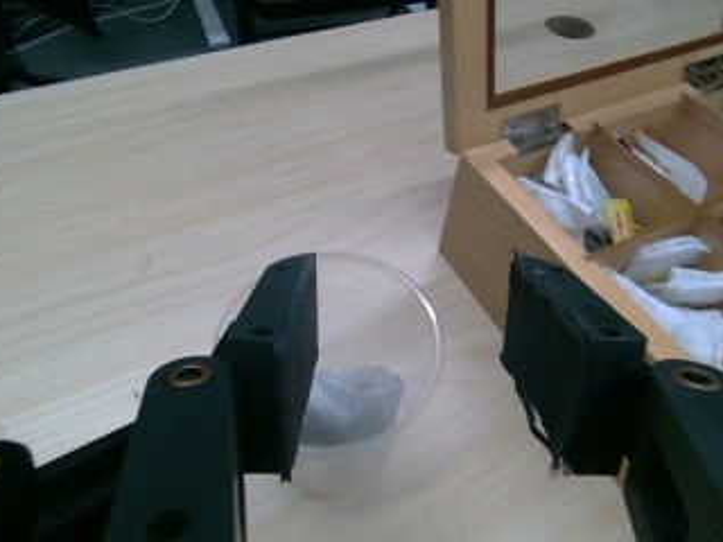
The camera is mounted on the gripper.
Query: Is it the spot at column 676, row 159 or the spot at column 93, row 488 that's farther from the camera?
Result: The spot at column 676, row 159.
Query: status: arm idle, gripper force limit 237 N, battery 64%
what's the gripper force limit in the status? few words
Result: 237 N
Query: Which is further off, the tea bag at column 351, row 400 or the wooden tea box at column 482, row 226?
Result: The wooden tea box.
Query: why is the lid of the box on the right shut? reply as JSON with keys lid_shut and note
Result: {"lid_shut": false, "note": "the lid is open, the compartments inside are visible"}
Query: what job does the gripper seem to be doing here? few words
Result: Moving tea bags between box and cup
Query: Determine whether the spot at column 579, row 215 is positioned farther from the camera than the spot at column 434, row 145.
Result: No.
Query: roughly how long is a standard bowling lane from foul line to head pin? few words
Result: 60 feet, about 18.3 m
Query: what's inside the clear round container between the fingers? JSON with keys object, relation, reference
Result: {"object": "pale grey-white pouch, looks like a tea bag", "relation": "in", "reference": "clear cup"}
